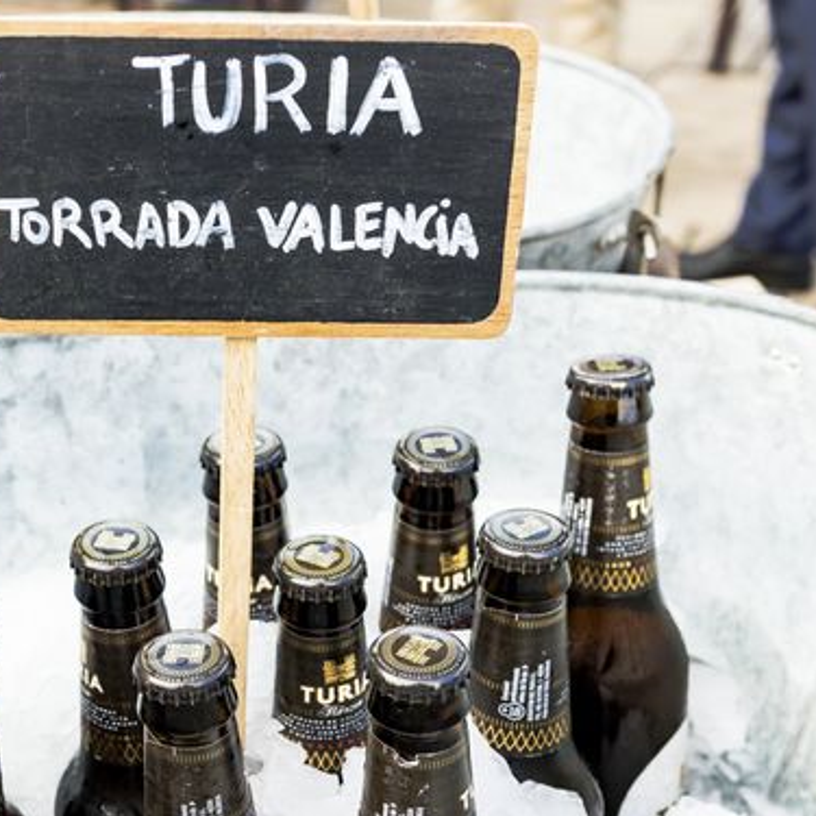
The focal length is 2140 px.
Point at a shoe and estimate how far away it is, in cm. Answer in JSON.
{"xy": [751, 266], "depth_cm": 188.8}
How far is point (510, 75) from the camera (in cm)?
73.4
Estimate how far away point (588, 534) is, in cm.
84.4
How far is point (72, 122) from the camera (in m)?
0.741
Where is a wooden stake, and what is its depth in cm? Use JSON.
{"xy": [238, 503], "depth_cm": 76.7}
